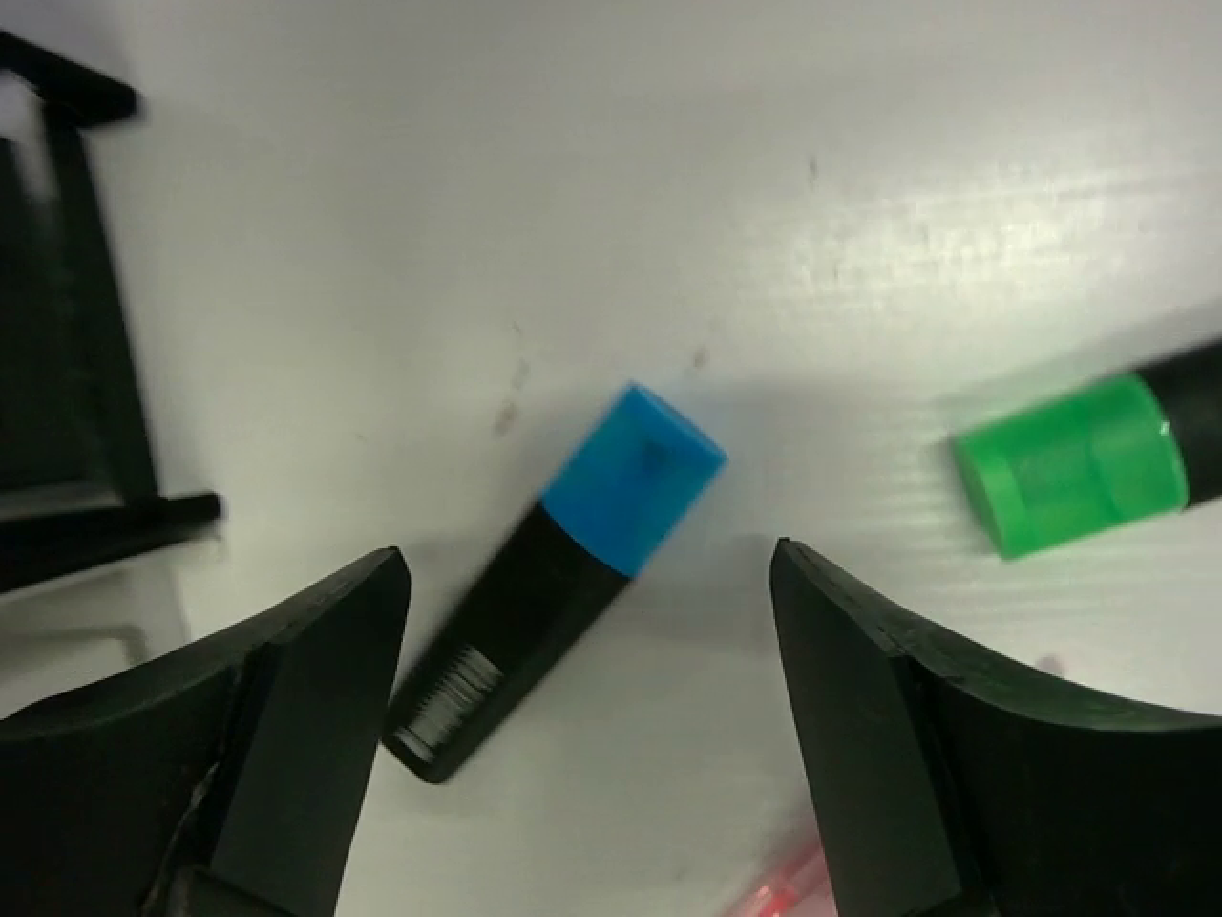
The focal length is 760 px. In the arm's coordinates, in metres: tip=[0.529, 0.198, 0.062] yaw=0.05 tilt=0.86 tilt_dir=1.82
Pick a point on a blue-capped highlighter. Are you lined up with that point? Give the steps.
Blue-capped highlighter: at (554, 583)
Going straight down, the gripper lands at: (597, 556)
Gap right in the picture ≈ -0.010 m
Gap up in the picture ≈ -0.006 m
Picture right, in the arm's axes = (cos(yaw), sin(yaw)) = (cos(0.05), sin(0.05)) = (0.999, 0.050)
Picture up, in the arm's axes = (-sin(yaw), cos(yaw)) = (-0.050, 0.999)
Move = gap right × picture right + gap up × picture up = -0.010 × (0.999, 0.050) + (-0.006) × (-0.050, 0.999) = (-0.010, -0.006) m
New position = tip + move = (0.529, 0.198) + (-0.010, -0.006) = (0.519, 0.192) m
Distance to move = √((-0.010)² + (-0.006)²) = 0.012 m
Lined up (within 0.02 m)? 0.012 < 0.02, so yes
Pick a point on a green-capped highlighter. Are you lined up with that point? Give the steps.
Green-capped highlighter: at (1079, 465)
Going straight down, the gripper lands at: (597, 556)
Gap right in the picture ≈ 0.090 m
Gap up in the picture ≈ 0.019 m
Picture right, in the arm's axes = (cos(yaw), sin(yaw)) = (cos(0.05), sin(0.05)) = (0.999, 0.050)
Picture up, in the arm's axes = (-sin(yaw), cos(yaw)) = (-0.050, 0.999)
Move = gap right × picture right + gap up × picture up = 0.090 × (0.999, 0.050) + 0.019 × (-0.050, 0.999) = (0.089, 0.023) m
New position = tip + move = (0.529, 0.198) + (0.089, 0.023) = (0.618, 0.221) m
Distance to move = √(0.089² + 0.023²) = 0.092 m
Lined up (within 0.02 m)? 0.092 ≥ 0.02, so no
